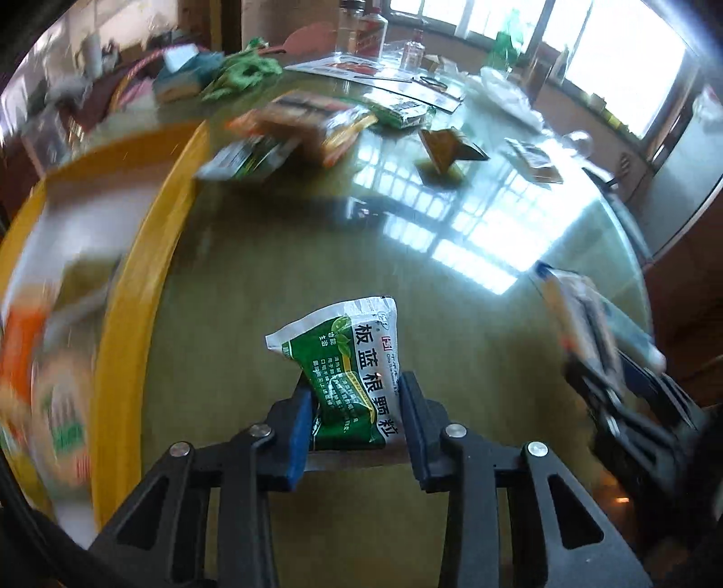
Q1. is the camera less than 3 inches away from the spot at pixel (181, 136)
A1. no

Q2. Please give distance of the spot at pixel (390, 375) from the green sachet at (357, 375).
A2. ~0.5 inches

